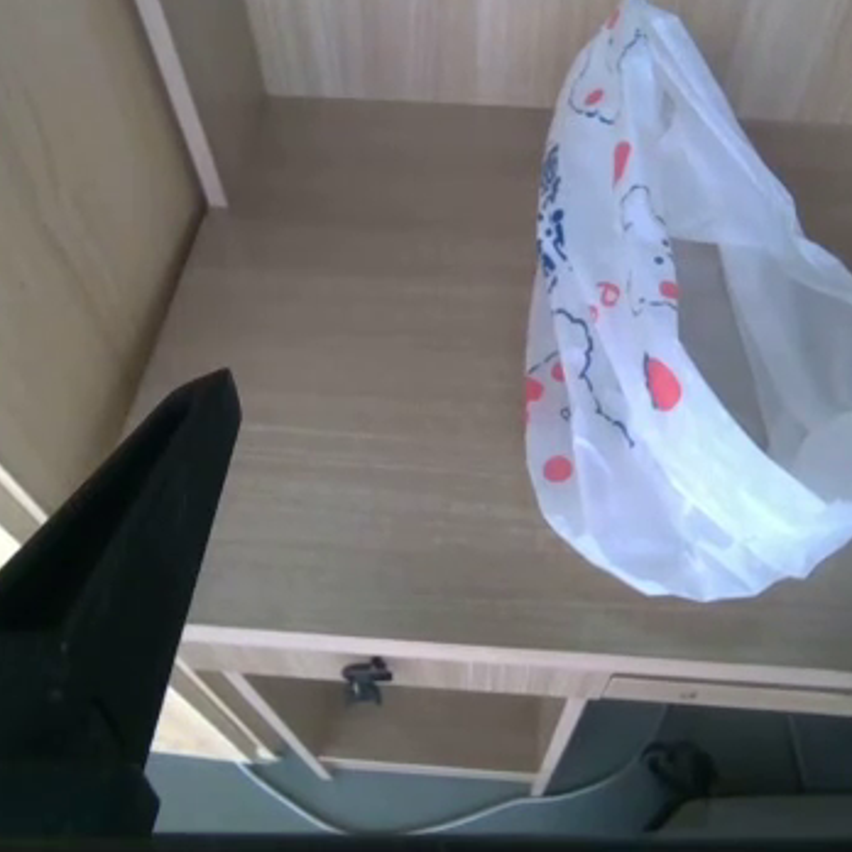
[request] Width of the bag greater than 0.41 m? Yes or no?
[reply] No.
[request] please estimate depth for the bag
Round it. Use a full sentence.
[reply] Relative to the camera, the bag sits at a depth of 0.39 m.
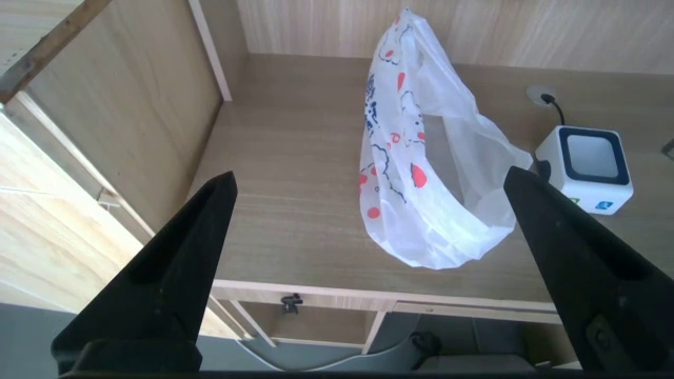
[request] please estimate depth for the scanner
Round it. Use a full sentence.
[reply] Relative to the camera, the scanner sits at a depth of 0.48 m.
